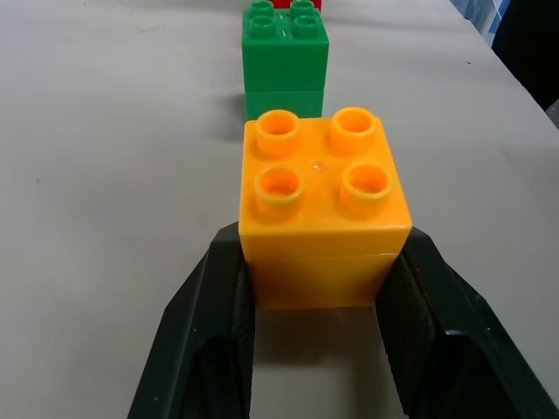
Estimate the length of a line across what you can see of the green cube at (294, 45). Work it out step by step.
Physical span ≈ 3.0 cm
Opposite edges: (242, 46), (328, 45)
Apparent span = sqrt((328 - 242)^2 + (46 - 45)^2) = 86 px
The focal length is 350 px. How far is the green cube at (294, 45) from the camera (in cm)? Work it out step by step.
Distance = focal length * physical span / apparent span = 350 * 3.0 / 86 = 12.2 cm
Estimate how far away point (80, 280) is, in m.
0.097
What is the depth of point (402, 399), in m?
0.076
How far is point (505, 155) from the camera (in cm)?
13.6
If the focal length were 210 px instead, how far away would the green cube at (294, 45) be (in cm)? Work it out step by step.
Distance = focal length * physical span / apparent span = 210 * 3.0 / 86 = 7.3 cm
